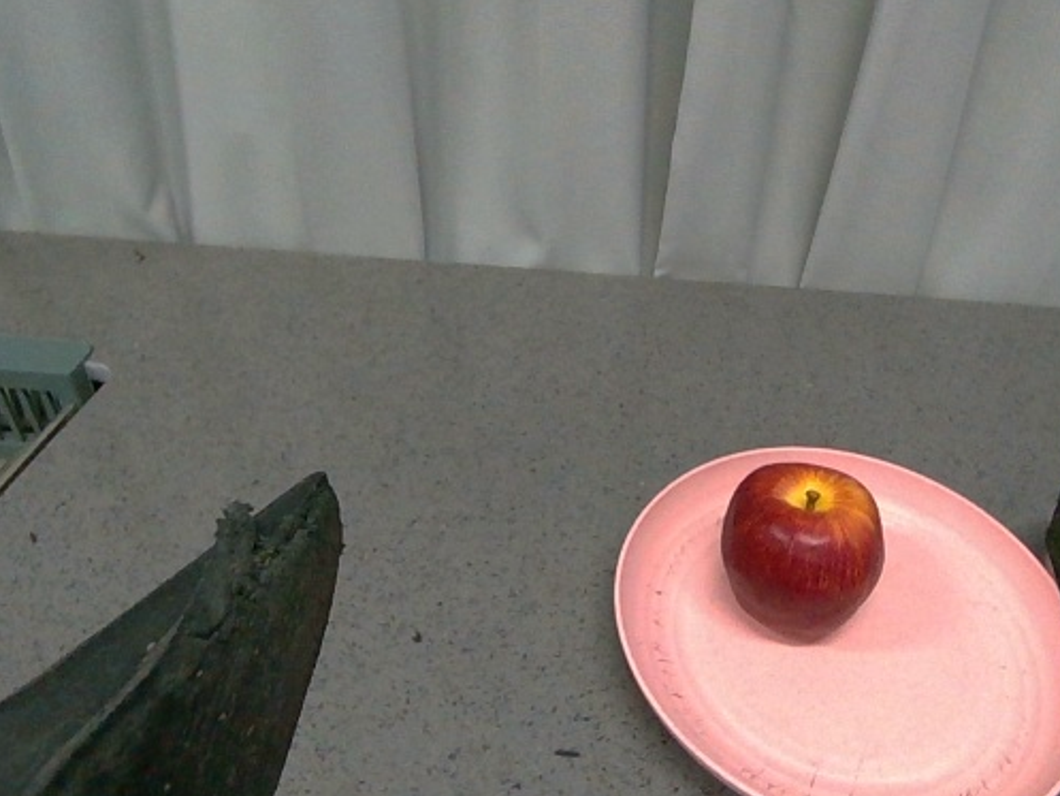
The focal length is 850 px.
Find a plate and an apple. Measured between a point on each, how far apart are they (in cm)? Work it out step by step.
Plate: at (935, 722), depth ≈ 38.9 cm
Apple: at (802, 540), depth ≈ 39.1 cm
Offset in the image plane ≈ 10.4 cm
Depth offset = 39.1 - 38.9 = 0.2 cm
Straight-line distance = √(offset in the image plane² + depth offset²) = √(10.4² + 0.2²) = 10.4 cm
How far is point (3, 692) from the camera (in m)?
0.385
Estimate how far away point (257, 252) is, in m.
0.751
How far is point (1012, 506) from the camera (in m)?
0.528
